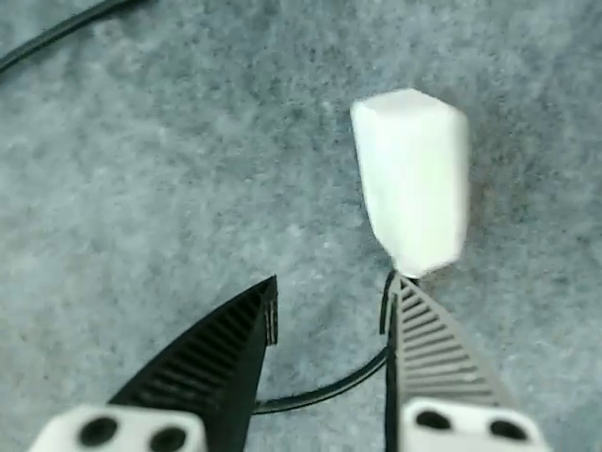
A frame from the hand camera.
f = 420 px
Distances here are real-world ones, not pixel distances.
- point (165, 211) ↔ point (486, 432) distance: 5.0 inches
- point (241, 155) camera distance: 5.8 inches
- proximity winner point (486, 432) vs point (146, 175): Point (486, 432)
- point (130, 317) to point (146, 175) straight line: 2.6 inches
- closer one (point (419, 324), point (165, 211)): Point (419, 324)
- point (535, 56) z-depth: 4.9 inches
